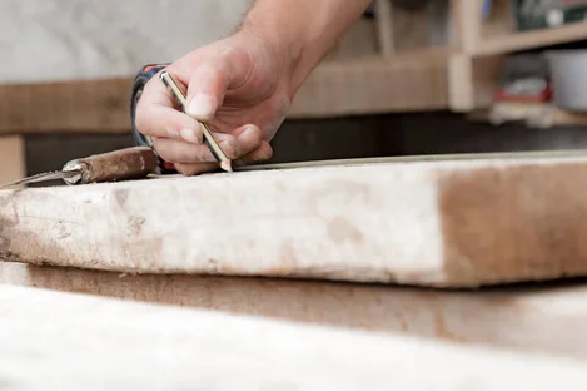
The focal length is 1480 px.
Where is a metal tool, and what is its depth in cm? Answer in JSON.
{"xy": [102, 168], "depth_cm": 160.4}
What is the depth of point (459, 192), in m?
1.231
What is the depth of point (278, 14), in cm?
188.3
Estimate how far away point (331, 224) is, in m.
1.274
